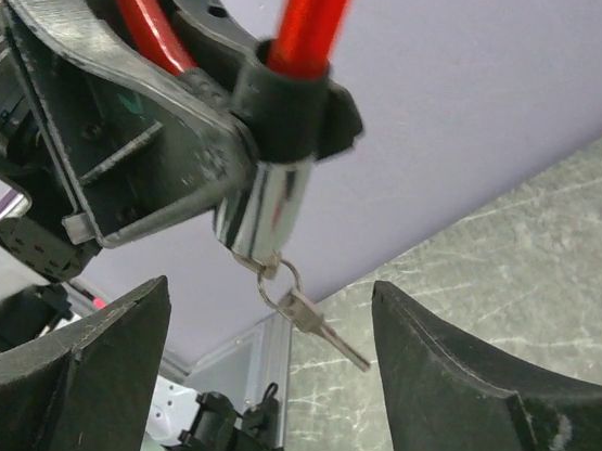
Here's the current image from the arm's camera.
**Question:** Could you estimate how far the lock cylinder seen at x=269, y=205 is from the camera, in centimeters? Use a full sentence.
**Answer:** The distance between the lens and the lock cylinder seen at x=269, y=205 is 12.7 centimeters.

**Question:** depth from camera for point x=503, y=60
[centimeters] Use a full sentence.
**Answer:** In camera coordinates, point x=503, y=60 has a depth of 61.5 centimeters.

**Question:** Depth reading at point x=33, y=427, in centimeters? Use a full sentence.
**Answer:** The estimated depth of point x=33, y=427 from the camera is 6.9 centimeters.

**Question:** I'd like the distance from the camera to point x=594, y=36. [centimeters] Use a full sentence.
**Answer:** In camera coordinates, point x=594, y=36 has a depth of 59.7 centimeters.

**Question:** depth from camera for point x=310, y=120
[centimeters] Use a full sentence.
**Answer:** The depth of point x=310, y=120 is 10.8 centimeters.

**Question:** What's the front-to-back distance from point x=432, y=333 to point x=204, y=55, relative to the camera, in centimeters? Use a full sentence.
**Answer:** In this image, point x=204, y=55 is behind point x=432, y=333 by roughly 5.7 centimeters.

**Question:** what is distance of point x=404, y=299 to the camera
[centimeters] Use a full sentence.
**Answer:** The camera's distance to point x=404, y=299 comes out to 12.3 centimeters.

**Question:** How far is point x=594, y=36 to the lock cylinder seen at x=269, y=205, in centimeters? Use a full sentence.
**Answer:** A straight line from point x=594, y=36 to the lock cylinder seen at x=269, y=205 would be 64.4 centimeters long.

